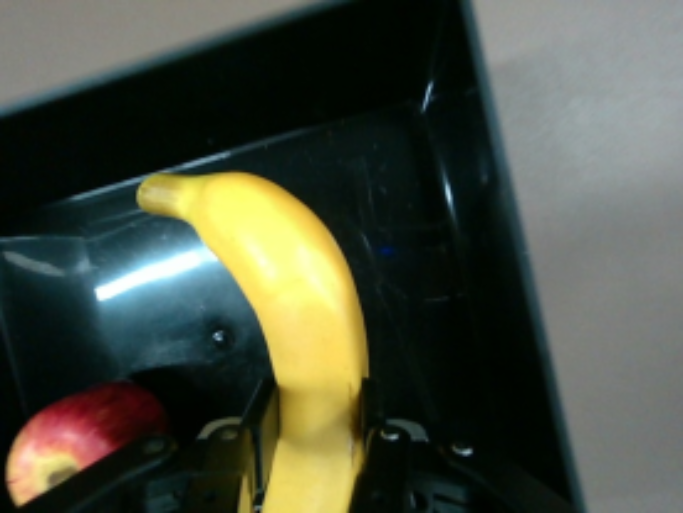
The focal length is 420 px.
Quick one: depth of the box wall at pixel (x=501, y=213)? Around 0.163 meters.
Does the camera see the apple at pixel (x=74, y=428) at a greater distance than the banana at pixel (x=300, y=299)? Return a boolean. true
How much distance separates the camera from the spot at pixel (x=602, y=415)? I'd say 0.227 meters.
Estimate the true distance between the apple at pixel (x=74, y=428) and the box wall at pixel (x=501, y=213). Straight line: 0.223 meters.
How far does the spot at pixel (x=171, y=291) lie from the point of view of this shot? It's 0.256 meters away.
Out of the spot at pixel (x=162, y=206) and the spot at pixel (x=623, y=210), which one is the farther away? I think the spot at pixel (x=623, y=210).
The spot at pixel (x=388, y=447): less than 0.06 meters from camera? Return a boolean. false
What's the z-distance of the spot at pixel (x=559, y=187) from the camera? Estimated at 0.223 meters.
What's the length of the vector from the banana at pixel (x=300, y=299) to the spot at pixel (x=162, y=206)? Approximately 0.074 meters.
